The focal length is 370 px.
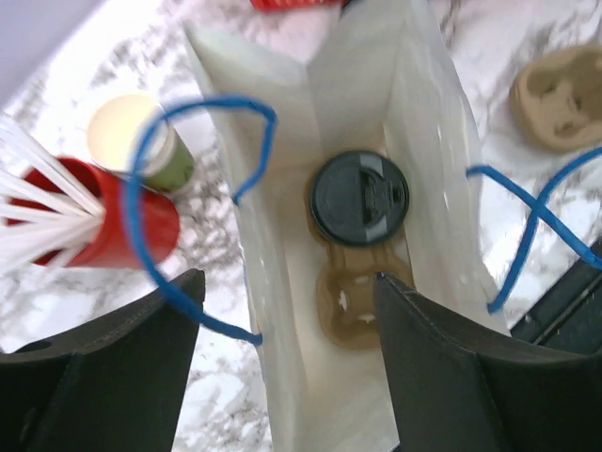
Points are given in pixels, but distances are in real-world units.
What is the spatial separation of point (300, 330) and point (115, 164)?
0.278 metres

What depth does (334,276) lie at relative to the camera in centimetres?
41.7

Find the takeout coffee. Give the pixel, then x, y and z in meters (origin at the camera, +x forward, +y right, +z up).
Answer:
(360, 198), at (0.326, 0.050, 0.028)

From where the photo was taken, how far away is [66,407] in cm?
6.4

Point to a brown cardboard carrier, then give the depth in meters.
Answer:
(350,306), 0.437 meters

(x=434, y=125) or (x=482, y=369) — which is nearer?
(x=482, y=369)

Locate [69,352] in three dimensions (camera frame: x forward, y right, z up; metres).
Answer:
(0.067, -0.043, -0.023)

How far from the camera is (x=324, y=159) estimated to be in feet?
1.182

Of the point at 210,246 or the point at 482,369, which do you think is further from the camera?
the point at 210,246

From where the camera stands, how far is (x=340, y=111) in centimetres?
29.0

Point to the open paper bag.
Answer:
(282, 235)

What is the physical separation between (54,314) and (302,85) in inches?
18.71

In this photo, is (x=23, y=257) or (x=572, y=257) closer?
(x=23, y=257)

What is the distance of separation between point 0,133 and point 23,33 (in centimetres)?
29.5

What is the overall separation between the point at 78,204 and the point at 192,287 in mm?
320

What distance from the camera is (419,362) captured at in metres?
0.093

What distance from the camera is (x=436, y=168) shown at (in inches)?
10.14

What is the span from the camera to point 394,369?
0.118m

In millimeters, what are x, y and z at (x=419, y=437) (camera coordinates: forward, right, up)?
(93, 30, -52)

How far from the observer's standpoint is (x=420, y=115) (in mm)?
262
